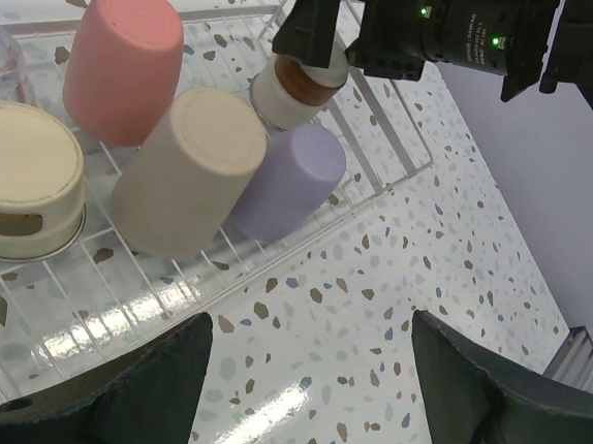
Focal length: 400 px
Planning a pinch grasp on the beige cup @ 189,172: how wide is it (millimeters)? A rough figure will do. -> 65 millimetres
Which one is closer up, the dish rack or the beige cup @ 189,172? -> the beige cup
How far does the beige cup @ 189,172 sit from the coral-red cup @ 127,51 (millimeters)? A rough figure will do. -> 95 millimetres
